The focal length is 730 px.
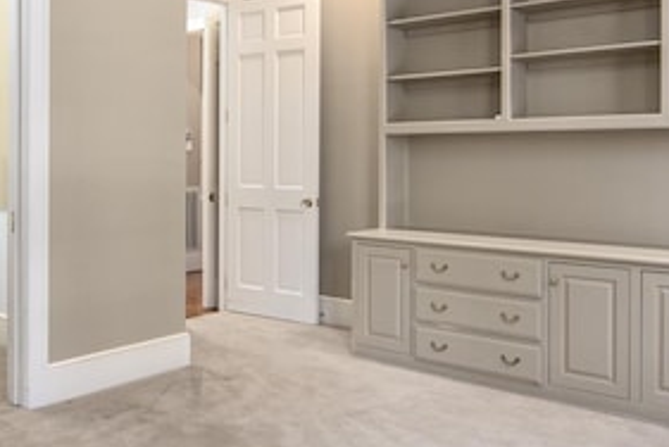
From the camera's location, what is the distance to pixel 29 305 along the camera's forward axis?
333 centimetres

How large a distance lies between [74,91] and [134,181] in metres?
0.59

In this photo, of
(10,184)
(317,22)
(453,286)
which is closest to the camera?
(10,184)

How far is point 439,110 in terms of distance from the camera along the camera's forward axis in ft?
15.3

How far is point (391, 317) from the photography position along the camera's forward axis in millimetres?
4304

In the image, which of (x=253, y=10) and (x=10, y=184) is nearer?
(x=10, y=184)

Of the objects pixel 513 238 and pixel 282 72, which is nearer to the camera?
pixel 513 238

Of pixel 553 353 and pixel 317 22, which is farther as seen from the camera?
pixel 317 22

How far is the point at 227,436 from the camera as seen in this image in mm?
3148

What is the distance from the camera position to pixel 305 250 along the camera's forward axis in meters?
5.20

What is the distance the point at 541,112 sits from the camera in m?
4.31

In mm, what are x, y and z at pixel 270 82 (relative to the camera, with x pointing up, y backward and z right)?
(1038, -5233, -481)

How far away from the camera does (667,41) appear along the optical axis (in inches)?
145

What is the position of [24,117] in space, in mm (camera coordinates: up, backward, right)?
(497, -3256, -1459)

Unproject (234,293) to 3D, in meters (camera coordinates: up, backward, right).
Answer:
(-0.52, -5.57, -0.78)

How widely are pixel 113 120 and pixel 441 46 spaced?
2157 millimetres

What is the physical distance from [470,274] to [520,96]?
3.57 feet

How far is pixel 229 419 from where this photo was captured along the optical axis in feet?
11.0

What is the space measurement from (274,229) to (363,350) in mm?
1277

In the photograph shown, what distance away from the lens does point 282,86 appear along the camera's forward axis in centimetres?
519

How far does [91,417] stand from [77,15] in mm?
1924

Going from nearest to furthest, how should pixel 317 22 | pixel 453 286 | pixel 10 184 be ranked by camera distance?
pixel 10 184, pixel 453 286, pixel 317 22

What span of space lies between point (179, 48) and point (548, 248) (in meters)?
2.23
